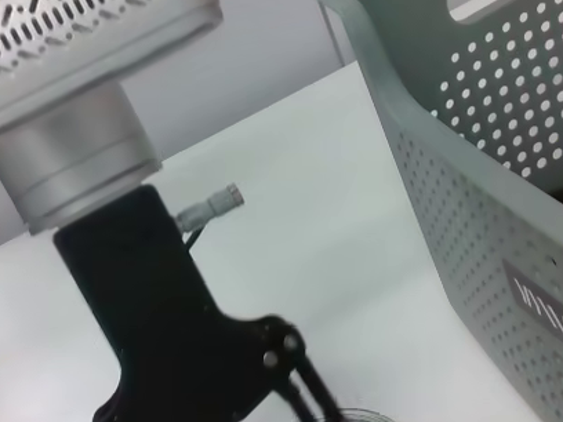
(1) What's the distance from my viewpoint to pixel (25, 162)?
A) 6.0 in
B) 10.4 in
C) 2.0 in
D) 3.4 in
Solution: B
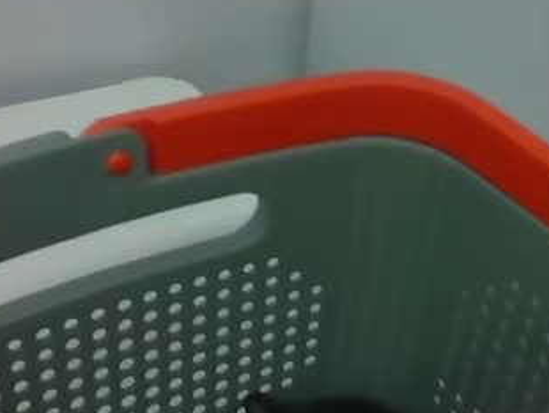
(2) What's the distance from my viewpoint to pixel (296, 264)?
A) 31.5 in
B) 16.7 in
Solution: B
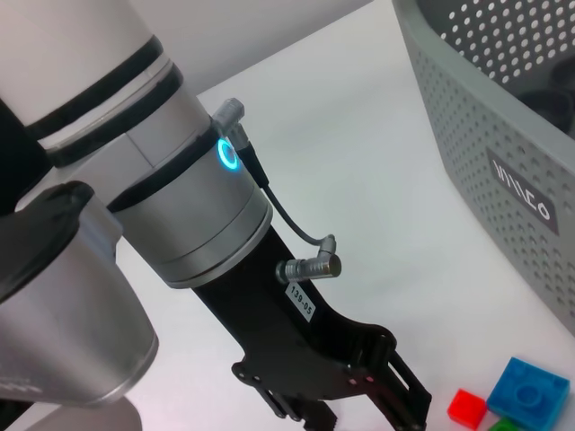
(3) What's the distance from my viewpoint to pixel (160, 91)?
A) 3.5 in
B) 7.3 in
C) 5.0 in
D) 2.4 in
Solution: B
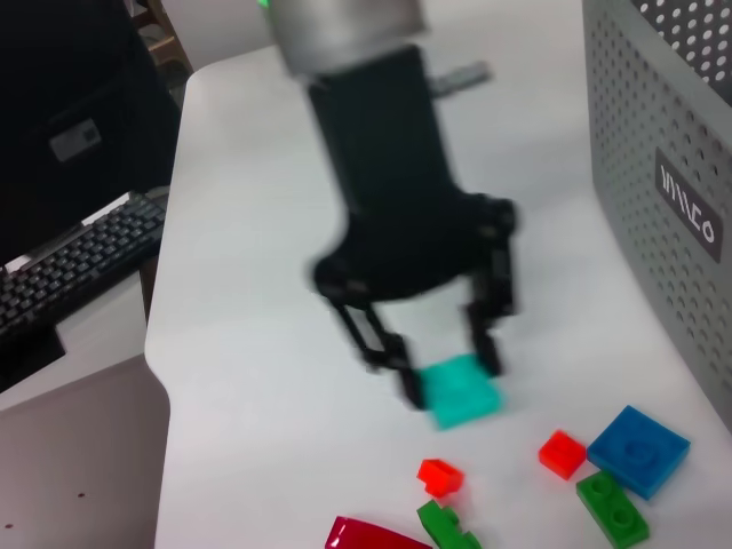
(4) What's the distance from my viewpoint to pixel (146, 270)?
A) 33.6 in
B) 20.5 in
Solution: A
